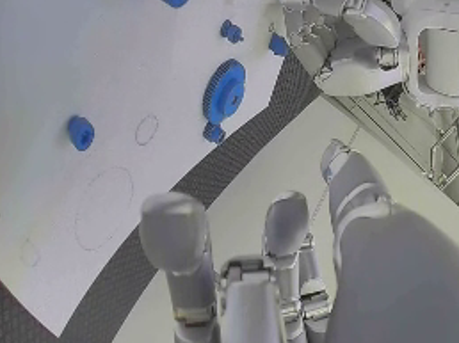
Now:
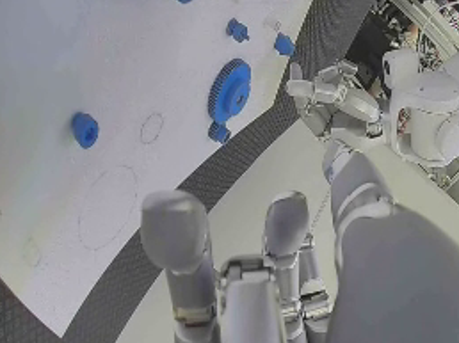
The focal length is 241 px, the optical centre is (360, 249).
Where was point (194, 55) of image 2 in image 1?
[189, 58]
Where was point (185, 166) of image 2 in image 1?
[181, 166]
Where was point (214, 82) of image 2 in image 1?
[208, 83]
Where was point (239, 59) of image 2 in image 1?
[233, 60]
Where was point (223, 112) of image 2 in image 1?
[217, 113]
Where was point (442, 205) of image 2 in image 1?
[439, 204]
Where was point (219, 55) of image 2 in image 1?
[213, 57]
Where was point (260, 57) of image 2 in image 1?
[255, 58]
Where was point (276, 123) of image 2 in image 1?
[272, 123]
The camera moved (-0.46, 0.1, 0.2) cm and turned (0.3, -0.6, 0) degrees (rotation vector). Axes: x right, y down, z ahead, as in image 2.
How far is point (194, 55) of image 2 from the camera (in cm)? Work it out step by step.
Match in image 1: (189, 58)
Lens distortion: too large to triangulate
Estimated depth ≈ 15.0 cm
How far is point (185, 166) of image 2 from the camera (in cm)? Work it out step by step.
Match in image 1: (181, 166)
Lens distortion: too large to triangulate
Estimated depth ≈ 23.2 cm
